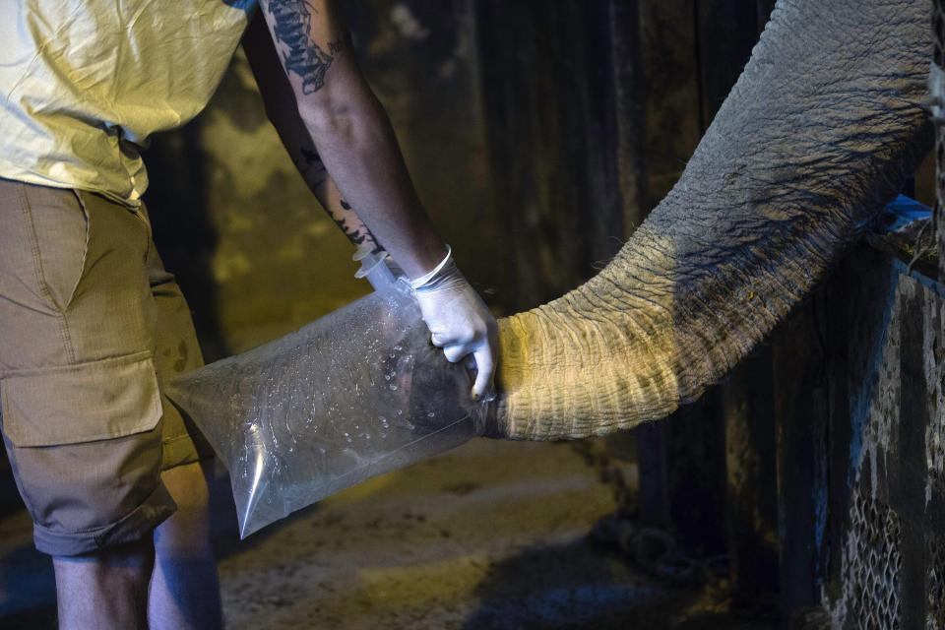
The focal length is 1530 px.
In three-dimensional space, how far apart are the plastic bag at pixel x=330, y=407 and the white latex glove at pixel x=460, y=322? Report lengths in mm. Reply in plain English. The plastic bag at pixel x=330, y=407 and the white latex glove at pixel x=460, y=322 sit about 207mm from each other.
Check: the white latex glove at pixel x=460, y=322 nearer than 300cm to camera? Yes
